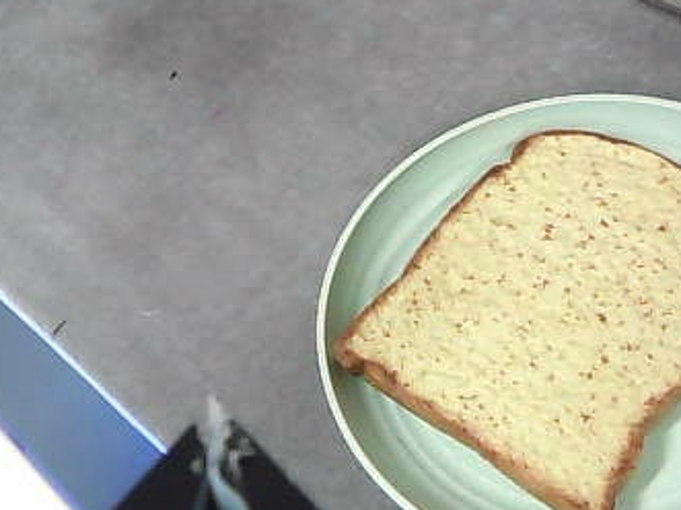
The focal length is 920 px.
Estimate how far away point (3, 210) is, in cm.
50.7
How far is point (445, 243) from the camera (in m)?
0.380
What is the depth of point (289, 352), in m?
0.407
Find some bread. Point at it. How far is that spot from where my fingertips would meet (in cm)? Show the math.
Where the fingertips would meet: pixel (215, 447), depth ~ 13.4 cm
Bread: pixel (566, 301), depth ~ 35.3 cm
Ahead = object depth - fingertip depth = 35.3 - 13.4 = 21.9 cm
Right of the fingertips ~ 13.3 cm
Down from the fingertips ~ -1.3 cm
Straight-line distance = sqrt(ahead**2 + right**2 + down**2) = sqrt(21.9**2 + 13.3**2 + (-1.3)**2) = 25.7 cm
